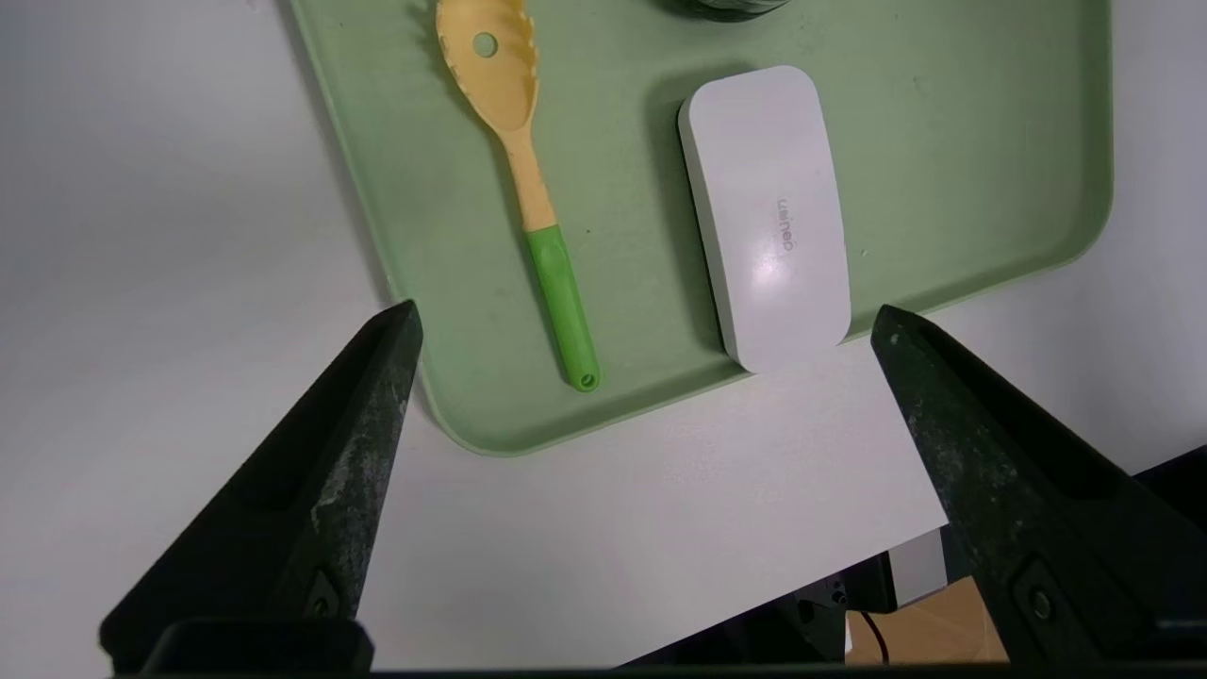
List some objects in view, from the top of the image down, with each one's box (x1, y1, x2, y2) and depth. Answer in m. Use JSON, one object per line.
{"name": "green tray", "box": [294, 0, 1112, 455], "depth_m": 0.312}
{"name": "brown cardboard box", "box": [847, 577, 1008, 665], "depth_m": 0.534}

